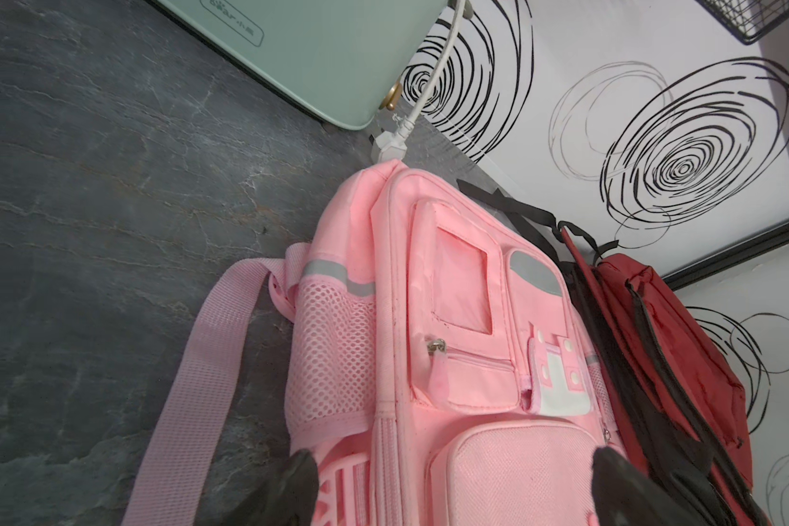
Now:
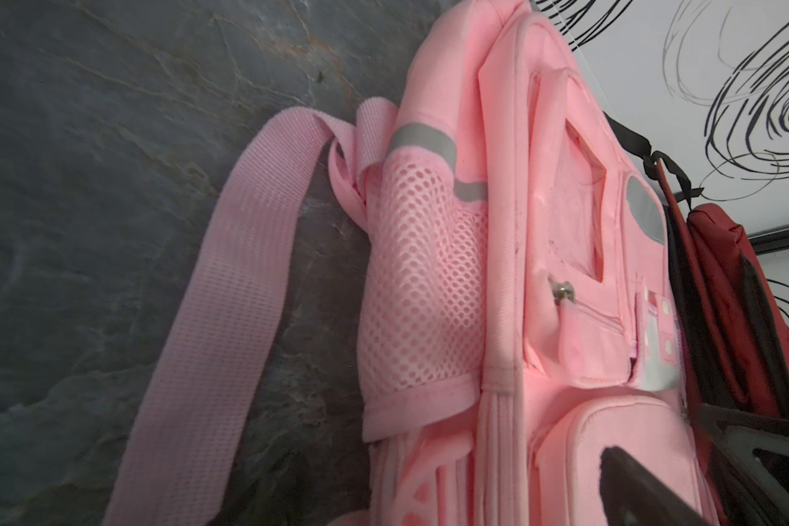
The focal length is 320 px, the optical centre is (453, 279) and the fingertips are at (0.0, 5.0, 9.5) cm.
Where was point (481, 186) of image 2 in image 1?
[372, 285]
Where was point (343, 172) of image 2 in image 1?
[278, 290]
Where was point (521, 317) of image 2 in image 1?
[404, 367]
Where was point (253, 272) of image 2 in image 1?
[217, 363]
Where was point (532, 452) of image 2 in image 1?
[426, 464]
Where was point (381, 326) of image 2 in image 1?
[295, 384]
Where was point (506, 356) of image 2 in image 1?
[386, 393]
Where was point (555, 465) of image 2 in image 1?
[440, 470]
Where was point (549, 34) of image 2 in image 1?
[423, 177]
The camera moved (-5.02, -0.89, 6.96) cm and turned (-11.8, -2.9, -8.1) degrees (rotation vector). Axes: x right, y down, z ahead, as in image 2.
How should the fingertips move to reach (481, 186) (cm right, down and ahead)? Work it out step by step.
In image 1: (372, 285)
Lens distortion: small
Without the rotation = (372, 285) rotated by (11.8, 2.9, 8.1) degrees = (392, 208)
Parallax in x = 392 − 481 = -89 px
Pixels from centre = 392 − 453 = -61 px
Depth = (focal length × move right − pixels from centre × move ahead) ÷ parallax = (320 × (-5.02) − (-61) × 6.96) ÷ (-89) = (-1606.4 − (-424.56)) ÷ (-89) = -1181.84 ÷ (-89) = 13.3 cm
Right of the camera ≈ 1.2 cm
Down from the camera ≈ -3.6 cm
Offset = (right, down, depth) − fingertips = (1.2, -3.6, 13.3) − (0.0, 5.0, 9.5) = (1.2, -8.6, 3.8) cm
Between the fingers? no
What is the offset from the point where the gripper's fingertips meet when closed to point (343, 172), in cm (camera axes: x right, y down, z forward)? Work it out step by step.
In image 1: (278, 290)
Lens distortion: small
Without the rotation = (278, 290) rotated by (11.8, 2.9, 8.1) degrees = (300, 201)
Parallax in x = 300 − 343 = -43 px
Pixels from centre = 300 − 453 = -153 px
Depth = (focal length × move right − pixels from centre × move ahead) ÷ parallax = (320 × (-5.02) − (-153) × 6.96) ÷ (-43) = (-1606.4 − (-1064.88)) ÷ (-43) = -541.52 ÷ (-43) = 12.6 cm
Right of the camera ≈ -4.3 cm
Down from the camera ≈ -3.9 cm
Offset = (right, down, depth) − fingertips = (-4.3, -3.9, 12.6) − (0.0, 5.0, 9.5) = (-4.3, -8.9, 3.1) cm
Between the fingers? no
